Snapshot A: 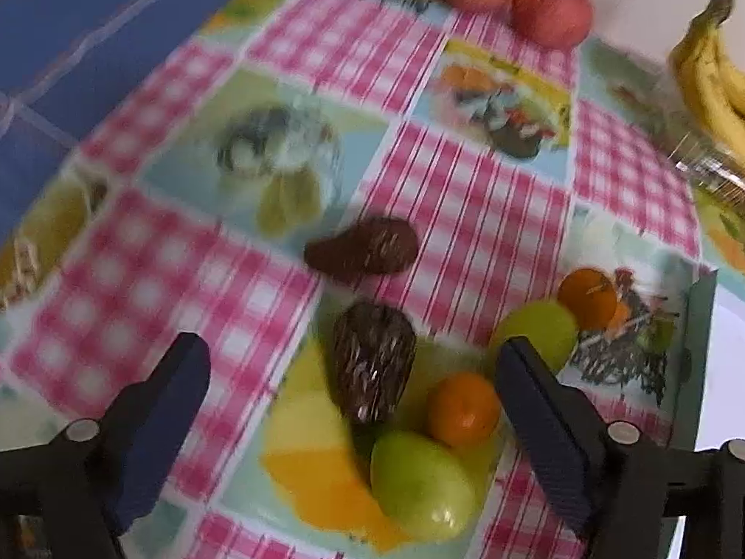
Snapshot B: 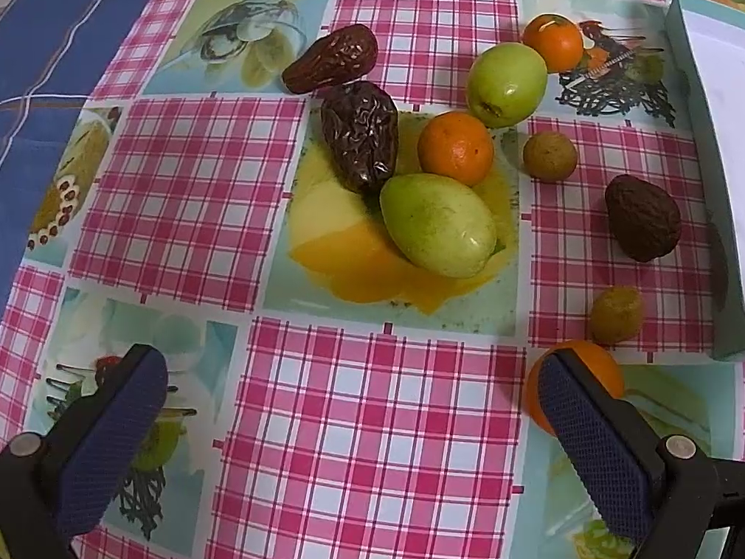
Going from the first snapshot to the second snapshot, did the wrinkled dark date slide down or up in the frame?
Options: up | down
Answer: up
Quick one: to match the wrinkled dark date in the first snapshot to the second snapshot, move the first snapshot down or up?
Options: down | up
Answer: up
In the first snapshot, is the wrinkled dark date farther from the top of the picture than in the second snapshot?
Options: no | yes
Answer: yes
